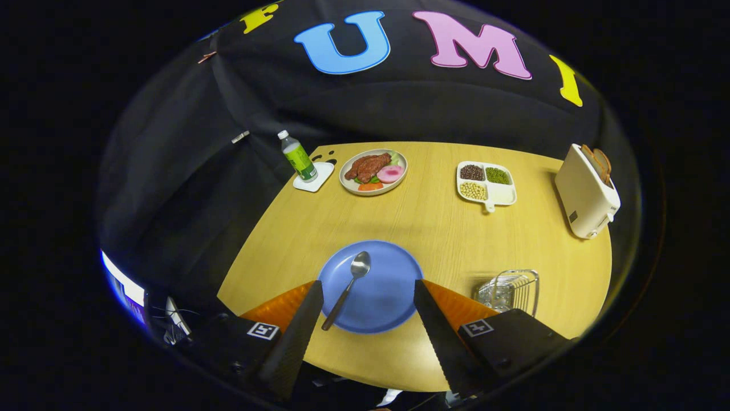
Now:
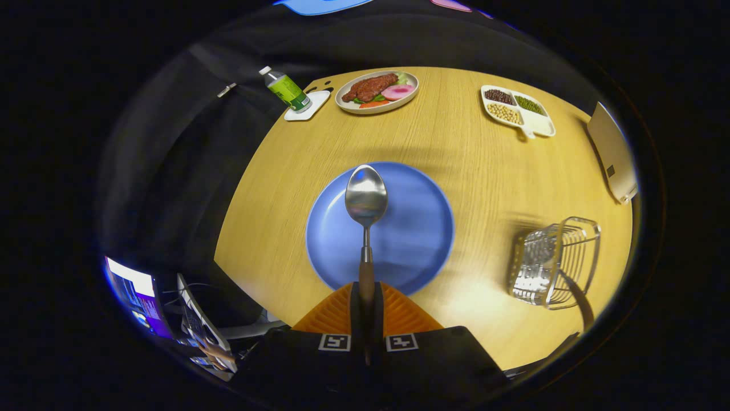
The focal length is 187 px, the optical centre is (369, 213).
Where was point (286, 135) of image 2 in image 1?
[295, 202]
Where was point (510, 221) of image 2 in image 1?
[469, 277]
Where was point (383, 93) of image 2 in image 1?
[378, 175]
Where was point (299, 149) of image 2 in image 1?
[307, 218]
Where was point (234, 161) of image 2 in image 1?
[239, 211]
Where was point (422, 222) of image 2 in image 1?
[402, 283]
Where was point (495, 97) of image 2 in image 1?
[468, 175]
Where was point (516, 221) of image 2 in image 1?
[475, 277]
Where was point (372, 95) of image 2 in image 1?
[369, 176]
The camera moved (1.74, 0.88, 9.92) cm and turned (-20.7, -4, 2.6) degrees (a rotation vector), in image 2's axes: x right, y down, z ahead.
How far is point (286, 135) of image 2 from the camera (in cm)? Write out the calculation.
In image 1: (295, 202)
Lens distortion: too large to triangulate
Depth: about 41.0 cm
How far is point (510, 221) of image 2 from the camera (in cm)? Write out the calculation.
In image 1: (469, 277)
Lens distortion: too large to triangulate
Depth: about 19.7 cm
